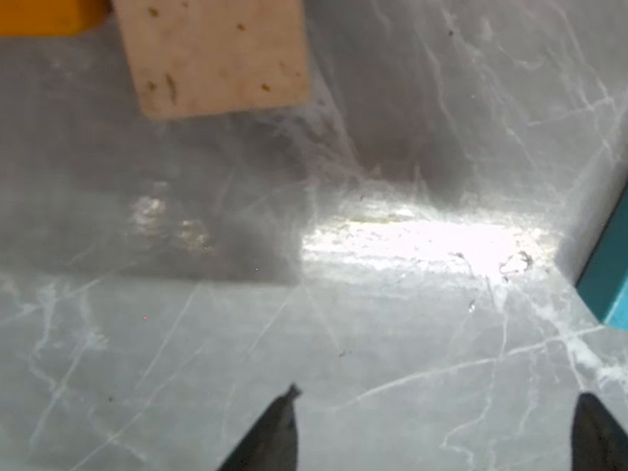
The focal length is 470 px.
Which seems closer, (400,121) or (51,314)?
(400,121)

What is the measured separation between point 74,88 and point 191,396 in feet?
0.251

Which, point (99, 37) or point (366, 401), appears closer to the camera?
point (99, 37)

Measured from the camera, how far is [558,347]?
0.457 feet

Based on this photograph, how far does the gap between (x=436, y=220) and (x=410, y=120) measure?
26 millimetres

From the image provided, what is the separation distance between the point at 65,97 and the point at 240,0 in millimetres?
42

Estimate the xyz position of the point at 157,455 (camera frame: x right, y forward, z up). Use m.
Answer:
(-0.038, 0.150, -0.052)

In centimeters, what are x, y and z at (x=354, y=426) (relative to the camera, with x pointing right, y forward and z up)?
(1.4, 15.0, -5.1)

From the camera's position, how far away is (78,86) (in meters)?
0.102

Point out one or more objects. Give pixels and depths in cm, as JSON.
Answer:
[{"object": "table", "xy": [69, 360], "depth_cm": 13.4}]

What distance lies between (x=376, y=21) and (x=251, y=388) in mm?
94

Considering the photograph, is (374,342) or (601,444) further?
(374,342)

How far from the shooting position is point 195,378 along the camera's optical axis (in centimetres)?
13.8

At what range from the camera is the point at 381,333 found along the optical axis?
13.4 centimetres

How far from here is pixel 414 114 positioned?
0.104m

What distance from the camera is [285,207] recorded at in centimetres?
11.5

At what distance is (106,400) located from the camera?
140 millimetres

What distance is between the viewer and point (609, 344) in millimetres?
140
